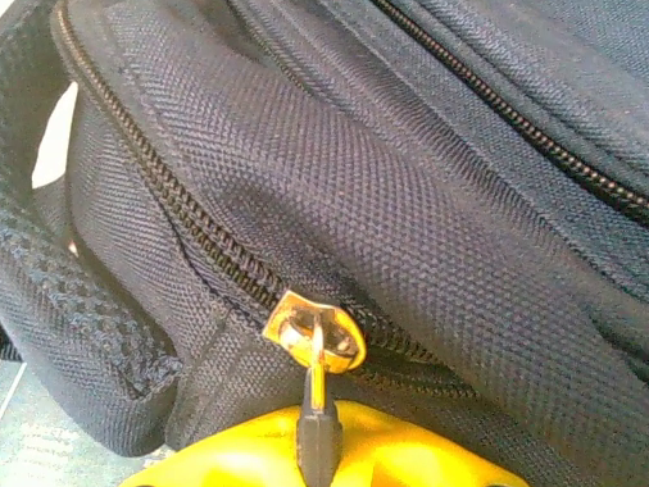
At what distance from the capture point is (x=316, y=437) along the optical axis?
0.068 m

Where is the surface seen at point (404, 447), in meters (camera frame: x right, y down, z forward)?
(0.012, 0.030, 0.073)

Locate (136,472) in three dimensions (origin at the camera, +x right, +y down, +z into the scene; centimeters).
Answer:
(-4.8, 5.8, 12.6)

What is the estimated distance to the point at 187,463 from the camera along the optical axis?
0.069 meters

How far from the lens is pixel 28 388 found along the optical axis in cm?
13.6

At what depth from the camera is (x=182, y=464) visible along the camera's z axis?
0.069 m

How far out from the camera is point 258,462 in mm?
70

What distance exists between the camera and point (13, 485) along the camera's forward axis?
12.5cm

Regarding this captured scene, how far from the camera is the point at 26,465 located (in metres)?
0.127

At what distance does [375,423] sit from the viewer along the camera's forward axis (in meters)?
0.081

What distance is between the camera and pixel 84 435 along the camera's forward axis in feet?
0.431

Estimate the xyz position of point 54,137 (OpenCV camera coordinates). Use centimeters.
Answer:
(-11.1, -4.3, 20.3)
